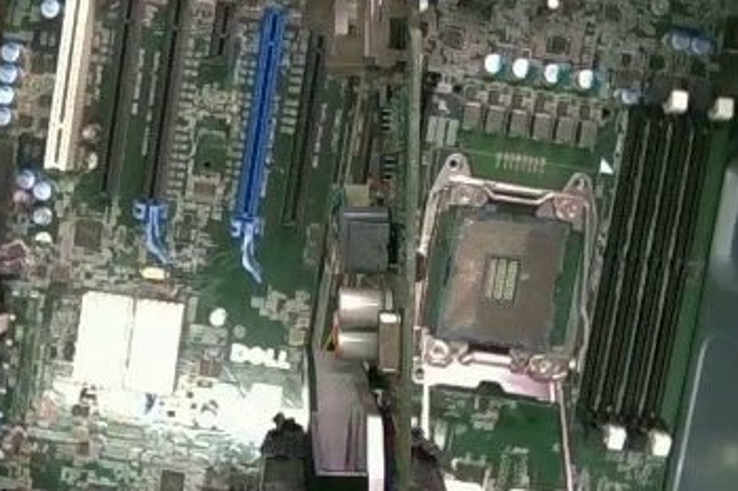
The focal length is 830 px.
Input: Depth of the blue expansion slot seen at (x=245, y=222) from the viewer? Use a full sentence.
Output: The estimated depth of the blue expansion slot seen at (x=245, y=222) from the camera is 13.9 inches.
